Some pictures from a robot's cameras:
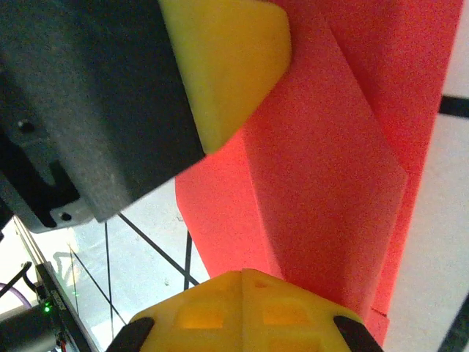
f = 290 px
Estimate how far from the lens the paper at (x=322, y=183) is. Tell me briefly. Estimated at 3 inches.
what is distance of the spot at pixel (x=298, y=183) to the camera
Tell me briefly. 3 inches or so.
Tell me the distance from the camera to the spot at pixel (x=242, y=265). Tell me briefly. The camera is 5 inches from the spot at pixel (x=242, y=265).
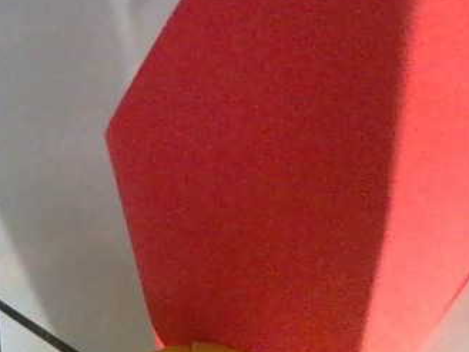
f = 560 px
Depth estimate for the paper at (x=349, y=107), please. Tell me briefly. The camera is 3 inches from the paper at (x=349, y=107).
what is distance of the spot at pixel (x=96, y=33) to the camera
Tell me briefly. Roughly 5 inches.
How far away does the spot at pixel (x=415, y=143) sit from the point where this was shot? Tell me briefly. The depth is 3 inches.
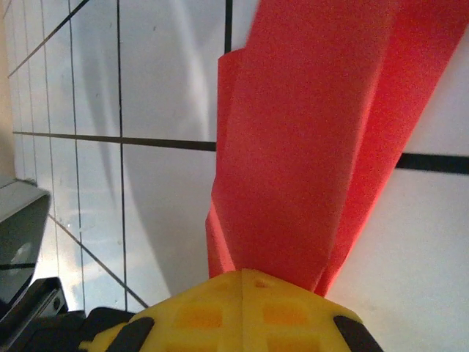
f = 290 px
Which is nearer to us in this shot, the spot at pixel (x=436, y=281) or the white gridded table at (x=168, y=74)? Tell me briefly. The spot at pixel (x=436, y=281) is closer.
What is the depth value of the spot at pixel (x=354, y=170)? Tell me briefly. It's 3 inches away.
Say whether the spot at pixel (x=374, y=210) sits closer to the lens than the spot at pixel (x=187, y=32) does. Yes.
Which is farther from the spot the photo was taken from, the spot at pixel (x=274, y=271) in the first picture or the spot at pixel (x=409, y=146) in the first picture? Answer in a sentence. The spot at pixel (x=274, y=271) in the first picture lies farther out.
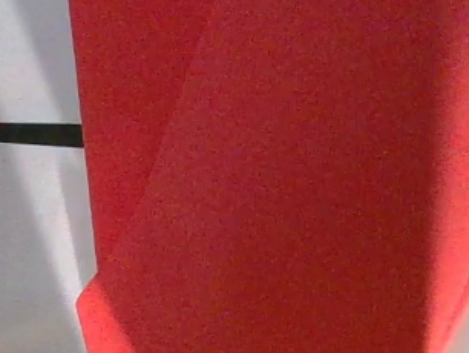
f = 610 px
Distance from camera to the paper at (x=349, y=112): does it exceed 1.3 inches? Yes.
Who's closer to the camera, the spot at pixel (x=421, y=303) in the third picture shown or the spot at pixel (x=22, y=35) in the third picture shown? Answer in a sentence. That would be the spot at pixel (x=421, y=303) in the third picture shown.
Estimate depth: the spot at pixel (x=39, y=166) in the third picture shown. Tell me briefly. Estimated at 15 inches.
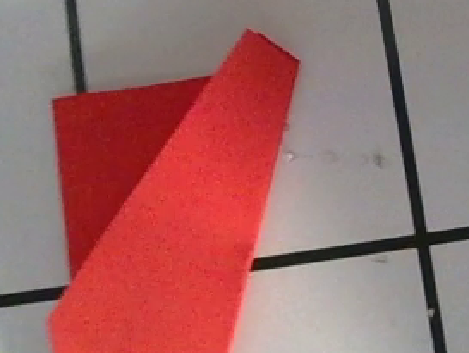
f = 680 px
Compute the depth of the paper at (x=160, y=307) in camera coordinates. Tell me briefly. About 8 inches.
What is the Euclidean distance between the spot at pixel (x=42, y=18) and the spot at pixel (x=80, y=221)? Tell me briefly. That's roughly 3 inches.
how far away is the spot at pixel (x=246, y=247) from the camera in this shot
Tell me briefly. Somewhere near 8 inches.
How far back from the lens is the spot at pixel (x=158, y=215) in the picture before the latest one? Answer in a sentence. The spot at pixel (x=158, y=215) in the picture before the latest one sits about 3 inches away.
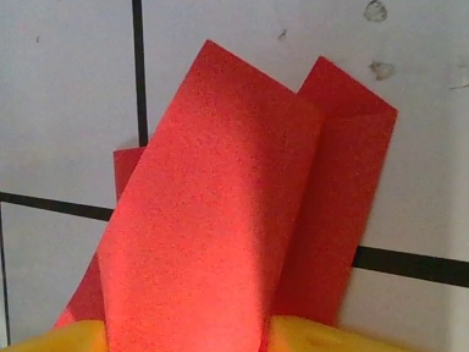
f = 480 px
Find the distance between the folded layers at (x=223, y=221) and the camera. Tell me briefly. Looks like 3 inches.
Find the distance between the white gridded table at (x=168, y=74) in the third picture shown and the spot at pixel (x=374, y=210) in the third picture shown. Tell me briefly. Estimated: 4 inches.
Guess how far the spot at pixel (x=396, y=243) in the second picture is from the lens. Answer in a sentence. The spot at pixel (x=396, y=243) in the second picture sits about 3 inches away.
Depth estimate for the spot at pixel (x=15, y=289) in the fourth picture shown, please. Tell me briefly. Estimated at 5 inches.
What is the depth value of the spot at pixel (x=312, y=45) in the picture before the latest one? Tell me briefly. Around 8 inches.
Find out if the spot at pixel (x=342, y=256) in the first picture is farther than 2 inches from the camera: Yes.
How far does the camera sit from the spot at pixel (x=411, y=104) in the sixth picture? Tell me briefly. The depth is 3 inches.
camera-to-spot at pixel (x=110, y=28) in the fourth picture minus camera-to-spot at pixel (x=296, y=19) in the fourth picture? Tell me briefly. 1 inch farther.
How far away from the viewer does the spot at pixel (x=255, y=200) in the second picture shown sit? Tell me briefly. Roughly 3 inches.
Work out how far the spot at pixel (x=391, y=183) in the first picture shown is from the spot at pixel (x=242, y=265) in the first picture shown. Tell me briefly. It's about 3 inches.
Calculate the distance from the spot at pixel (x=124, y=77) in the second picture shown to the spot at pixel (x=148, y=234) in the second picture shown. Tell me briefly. Best guess: 2 inches.
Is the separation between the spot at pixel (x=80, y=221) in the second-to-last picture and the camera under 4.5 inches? No.
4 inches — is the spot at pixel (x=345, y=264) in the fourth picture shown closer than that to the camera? Yes.
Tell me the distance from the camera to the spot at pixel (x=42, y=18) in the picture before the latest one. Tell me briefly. About 9 inches from the camera.
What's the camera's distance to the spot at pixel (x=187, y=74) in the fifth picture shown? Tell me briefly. 9 inches from the camera.
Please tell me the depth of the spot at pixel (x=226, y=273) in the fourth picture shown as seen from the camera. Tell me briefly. About 3 inches.
